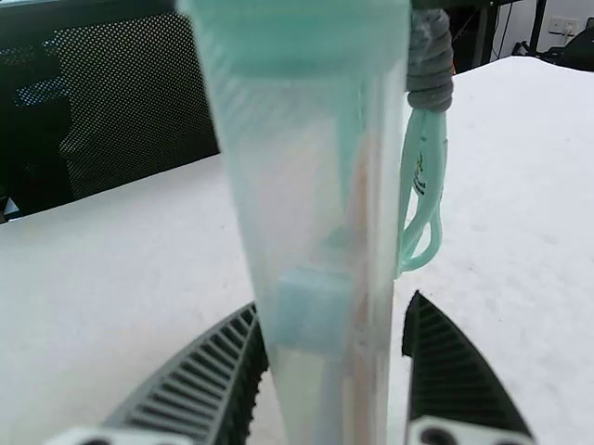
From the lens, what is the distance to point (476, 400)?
8.3 cm

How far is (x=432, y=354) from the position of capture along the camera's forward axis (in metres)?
0.098

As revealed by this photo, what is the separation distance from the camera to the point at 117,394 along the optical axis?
25.3 cm

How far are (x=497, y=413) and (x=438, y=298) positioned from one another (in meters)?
0.202

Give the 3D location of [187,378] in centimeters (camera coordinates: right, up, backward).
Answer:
(-2.4, -3.5, -9.3)

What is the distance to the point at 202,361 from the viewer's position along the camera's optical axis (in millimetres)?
99

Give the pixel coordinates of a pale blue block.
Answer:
[302, 318]

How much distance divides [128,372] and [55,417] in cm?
4.6

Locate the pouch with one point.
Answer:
[306, 185]

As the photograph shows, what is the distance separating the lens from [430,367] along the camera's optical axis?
3.69 inches

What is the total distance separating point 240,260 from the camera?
32.6 cm

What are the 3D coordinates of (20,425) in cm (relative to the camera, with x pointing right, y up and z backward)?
(-16.5, -12.3, -24.8)

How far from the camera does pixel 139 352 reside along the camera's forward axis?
274 mm

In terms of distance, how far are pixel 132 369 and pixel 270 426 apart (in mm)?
102

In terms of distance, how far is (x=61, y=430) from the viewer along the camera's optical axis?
241 mm

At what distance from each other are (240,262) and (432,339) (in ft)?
0.765
